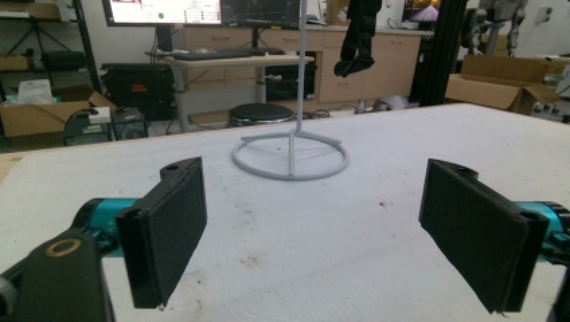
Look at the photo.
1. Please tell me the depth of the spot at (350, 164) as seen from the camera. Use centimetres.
The spot at (350, 164) sits about 38 cm away.
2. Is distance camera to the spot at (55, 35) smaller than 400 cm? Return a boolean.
True
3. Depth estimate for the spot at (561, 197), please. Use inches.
Around 12 in.
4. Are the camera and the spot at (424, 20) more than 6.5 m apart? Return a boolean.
False
